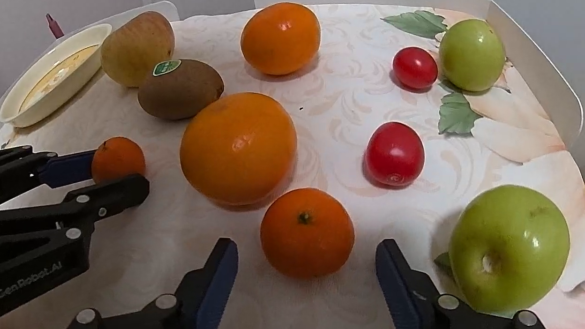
Suppose the large orange at (238, 148) is rotated so it points at the green apple at (510, 246). Does it then point left or right in the camera's view?
=> right
Tap the large orange at (238, 148) on its right side, camera view. Does the large orange at (238, 148) end up closer or farther, relative to the green apple at (510, 246)?
=> farther
For which would a laser rangefinder at the camera measure a longer light flight time: the green apple at (510, 246) or the large orange at (238, 148)?
=> the large orange
